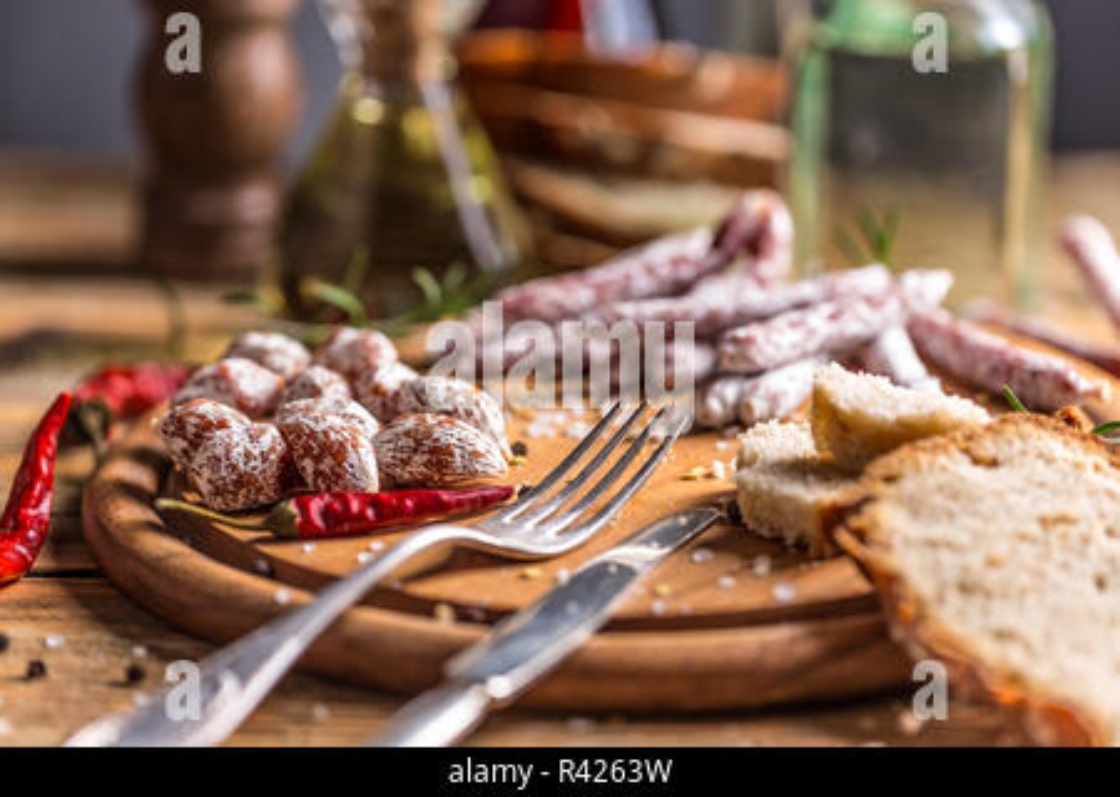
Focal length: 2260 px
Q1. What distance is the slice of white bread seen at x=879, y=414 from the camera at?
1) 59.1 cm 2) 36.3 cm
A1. 1

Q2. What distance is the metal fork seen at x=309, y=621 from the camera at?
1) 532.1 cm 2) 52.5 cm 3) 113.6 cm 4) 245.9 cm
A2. 2

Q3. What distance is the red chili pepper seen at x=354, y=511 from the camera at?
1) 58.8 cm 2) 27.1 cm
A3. 1

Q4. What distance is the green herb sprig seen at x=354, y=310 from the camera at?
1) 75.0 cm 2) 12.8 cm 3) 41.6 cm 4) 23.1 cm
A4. 1

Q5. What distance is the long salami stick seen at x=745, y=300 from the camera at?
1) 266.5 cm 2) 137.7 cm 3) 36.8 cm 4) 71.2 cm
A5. 4

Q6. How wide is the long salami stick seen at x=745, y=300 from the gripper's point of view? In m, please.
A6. 0.016 m

